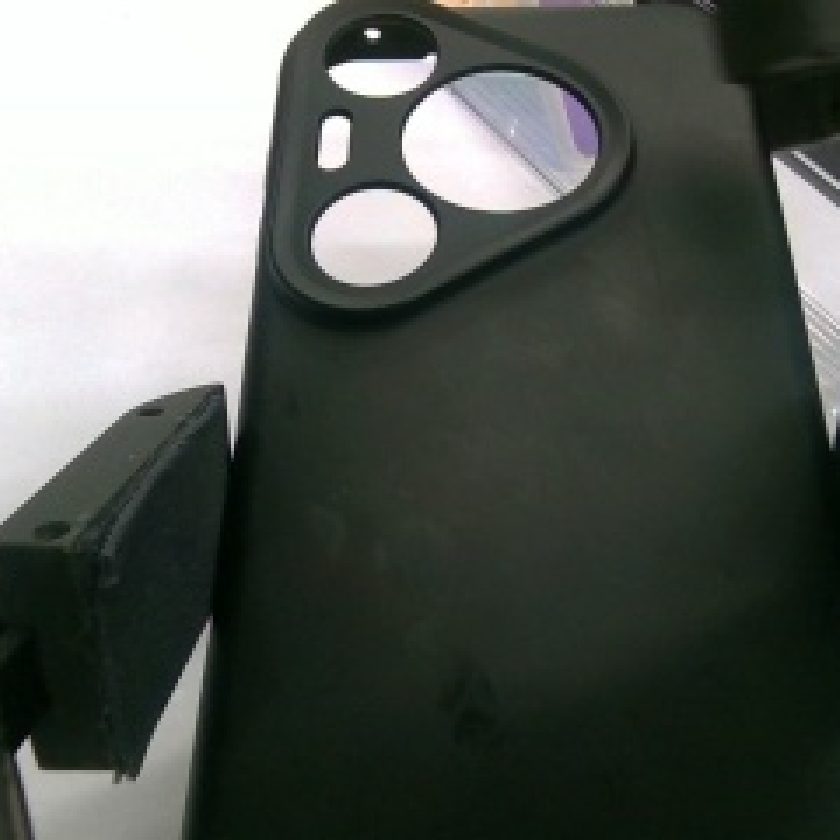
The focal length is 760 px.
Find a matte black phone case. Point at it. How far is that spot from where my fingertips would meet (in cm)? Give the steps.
Where the fingertips would meet: pixel (519, 433), depth ≈ 11.2 cm
Matte black phone case: pixel (540, 642), depth ≈ 7.8 cm
Forward = object depth − fingertip depth = 7.8 − 11.2 = -3.4 cm
Right of the fingertips ≈ -0.1 cm
Down from the fingertips ≈ 2.1 cm
Total distance = √(forward² + right² + down²) = √((-3.4)² + (-0.1)² + 2.1²) = 4.0 cm
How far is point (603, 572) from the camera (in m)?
0.080
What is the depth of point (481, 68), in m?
0.109
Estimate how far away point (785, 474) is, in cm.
8.4
